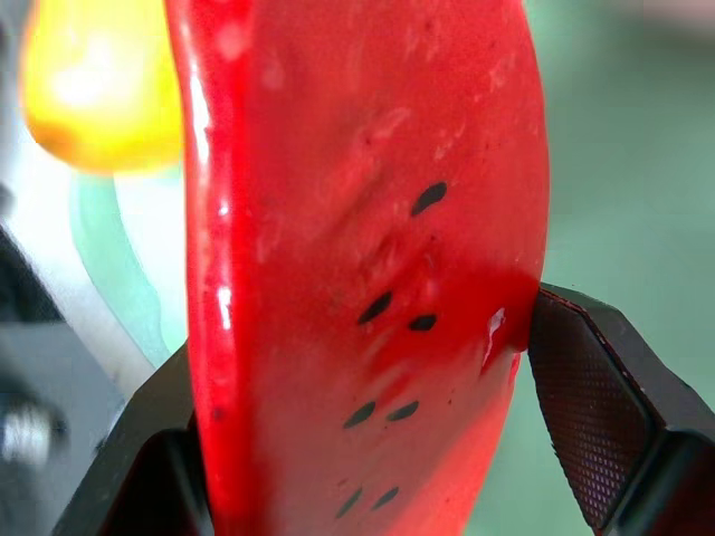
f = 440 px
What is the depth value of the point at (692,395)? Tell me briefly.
It's about 6.1 cm away.
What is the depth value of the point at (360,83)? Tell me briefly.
It's about 5.5 cm away.
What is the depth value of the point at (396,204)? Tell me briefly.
It's about 5.8 cm away.
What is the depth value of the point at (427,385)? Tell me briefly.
It's about 6.9 cm away.
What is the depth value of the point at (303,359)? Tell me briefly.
It's about 5.5 cm away.
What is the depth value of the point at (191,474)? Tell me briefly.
It's about 6.1 cm away.
